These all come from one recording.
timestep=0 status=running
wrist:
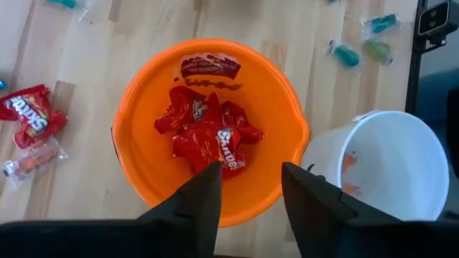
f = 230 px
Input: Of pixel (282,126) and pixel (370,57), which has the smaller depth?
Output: pixel (282,126)
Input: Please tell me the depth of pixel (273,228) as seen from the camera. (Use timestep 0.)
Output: 13.7 inches
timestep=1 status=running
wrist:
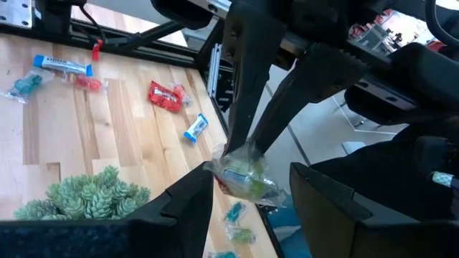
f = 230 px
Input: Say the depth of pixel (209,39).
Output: 25.5 inches
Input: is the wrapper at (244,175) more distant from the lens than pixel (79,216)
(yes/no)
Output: no
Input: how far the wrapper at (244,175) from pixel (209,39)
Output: 24.0 inches
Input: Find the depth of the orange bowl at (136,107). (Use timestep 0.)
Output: 7.9 inches
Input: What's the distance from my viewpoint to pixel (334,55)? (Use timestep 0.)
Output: 14.9 inches
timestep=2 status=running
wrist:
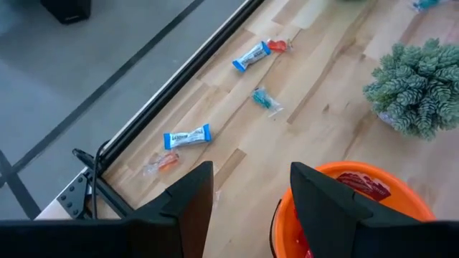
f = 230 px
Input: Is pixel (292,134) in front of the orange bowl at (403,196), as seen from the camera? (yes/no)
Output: no
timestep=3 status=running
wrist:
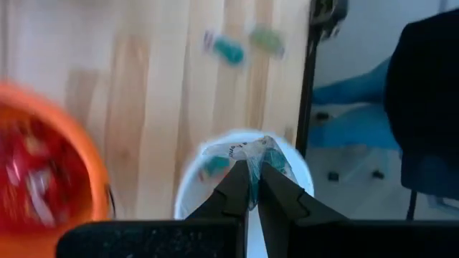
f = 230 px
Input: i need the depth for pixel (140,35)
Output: 11.2 inches
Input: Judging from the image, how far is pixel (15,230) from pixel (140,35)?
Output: 9.4 inches
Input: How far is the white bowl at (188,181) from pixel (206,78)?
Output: 6.4 inches
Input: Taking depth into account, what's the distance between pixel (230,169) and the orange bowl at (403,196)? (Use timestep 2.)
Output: 10.0 inches
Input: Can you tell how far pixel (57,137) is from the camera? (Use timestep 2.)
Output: 60.1 inches
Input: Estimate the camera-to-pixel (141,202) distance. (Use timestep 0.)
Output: 12.4 inches
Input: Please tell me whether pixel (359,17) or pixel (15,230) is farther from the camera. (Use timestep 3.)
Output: pixel (359,17)
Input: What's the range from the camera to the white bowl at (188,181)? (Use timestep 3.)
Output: 8.0 inches
